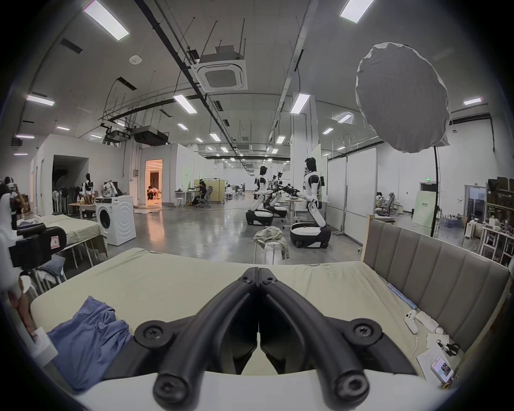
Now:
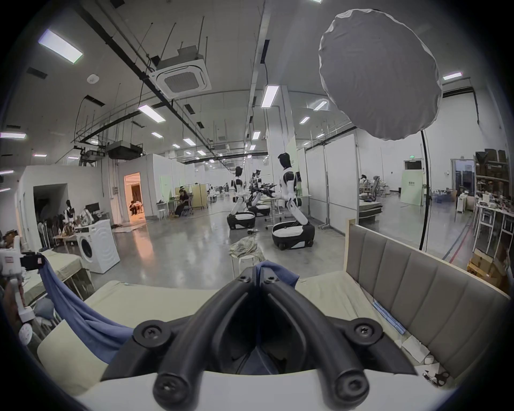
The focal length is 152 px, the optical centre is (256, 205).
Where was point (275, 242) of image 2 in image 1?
[293, 240]
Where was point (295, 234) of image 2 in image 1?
[313, 233]
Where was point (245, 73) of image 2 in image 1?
[277, 78]
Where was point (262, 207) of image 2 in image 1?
[280, 208]
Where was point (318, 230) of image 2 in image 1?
[332, 235]
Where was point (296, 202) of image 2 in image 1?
[317, 205]
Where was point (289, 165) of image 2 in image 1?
[314, 169]
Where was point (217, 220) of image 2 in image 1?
[231, 217]
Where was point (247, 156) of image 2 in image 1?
[267, 159]
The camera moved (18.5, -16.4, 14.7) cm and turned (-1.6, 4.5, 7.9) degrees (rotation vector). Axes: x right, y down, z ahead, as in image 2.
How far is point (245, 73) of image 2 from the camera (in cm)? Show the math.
Same point in image 1: (277, 78)
Lens distortion: too large to triangulate
Estimated depth ≈ 411.4 cm
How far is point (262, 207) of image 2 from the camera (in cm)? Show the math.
Same point in image 1: (280, 208)
Lens distortion: small
Corrected for the turn = (280, 208) rotated by (1.6, -4.5, -7.9) degrees = (268, 201)
Parallax in x = 268 − 262 = 6 px, too small to triangulate
Estimated depth ≈ 494.5 cm
